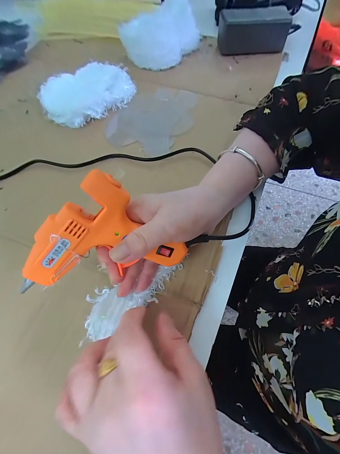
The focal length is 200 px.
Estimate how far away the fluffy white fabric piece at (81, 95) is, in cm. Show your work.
Edges: (43, 111), (129, 75)
True size ≈ 15.8 cm
Size in pixels = √((129 - 43)² + (111 - 75)²) = 93 px
Depth = focal length · true size / size in pixels = 200 · 15.8 / 93 = 34.0 cm
